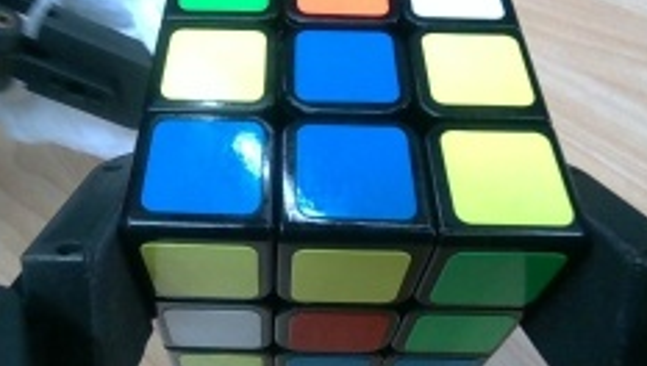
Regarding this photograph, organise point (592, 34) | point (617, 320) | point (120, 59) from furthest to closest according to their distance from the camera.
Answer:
1. point (592, 34)
2. point (120, 59)
3. point (617, 320)

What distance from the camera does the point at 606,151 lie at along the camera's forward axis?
24.0 centimetres

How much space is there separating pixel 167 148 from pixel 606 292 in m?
0.050

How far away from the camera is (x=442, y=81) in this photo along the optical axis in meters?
0.076

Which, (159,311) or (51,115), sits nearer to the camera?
(159,311)

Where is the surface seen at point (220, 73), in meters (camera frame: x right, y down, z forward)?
(-0.013, -0.014, 0.074)

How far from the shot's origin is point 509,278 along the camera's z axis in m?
0.072

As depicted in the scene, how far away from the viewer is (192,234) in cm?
6.3

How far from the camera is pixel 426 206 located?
0.216 ft

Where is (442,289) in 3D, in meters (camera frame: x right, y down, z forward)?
(0.014, 0.013, 0.074)

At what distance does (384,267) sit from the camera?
0.069 m

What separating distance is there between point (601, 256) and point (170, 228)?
0.046m

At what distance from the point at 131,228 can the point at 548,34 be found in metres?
0.270

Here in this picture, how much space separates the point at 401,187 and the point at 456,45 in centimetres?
2.4

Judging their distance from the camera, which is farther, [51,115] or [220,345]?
[51,115]

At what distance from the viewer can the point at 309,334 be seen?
84mm

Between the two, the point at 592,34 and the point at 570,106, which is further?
the point at 592,34

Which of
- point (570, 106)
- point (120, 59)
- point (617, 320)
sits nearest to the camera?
point (617, 320)

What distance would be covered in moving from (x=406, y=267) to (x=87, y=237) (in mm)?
35

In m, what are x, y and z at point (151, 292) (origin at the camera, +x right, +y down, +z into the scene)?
(-0.021, 0.014, 0.073)

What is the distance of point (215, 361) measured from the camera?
0.093 m

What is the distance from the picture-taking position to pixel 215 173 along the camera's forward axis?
0.216 ft
